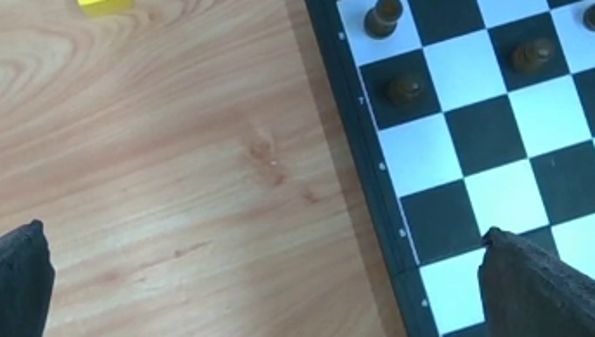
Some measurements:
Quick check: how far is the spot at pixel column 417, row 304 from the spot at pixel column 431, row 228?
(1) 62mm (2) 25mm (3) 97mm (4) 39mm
(4) 39mm
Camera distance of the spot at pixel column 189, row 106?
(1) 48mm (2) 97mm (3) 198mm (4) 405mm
(4) 405mm
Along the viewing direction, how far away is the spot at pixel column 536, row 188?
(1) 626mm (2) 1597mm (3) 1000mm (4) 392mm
(4) 392mm
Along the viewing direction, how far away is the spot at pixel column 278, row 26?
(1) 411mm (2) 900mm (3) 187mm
(1) 411mm
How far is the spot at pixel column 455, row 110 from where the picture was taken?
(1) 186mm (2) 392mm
(2) 392mm
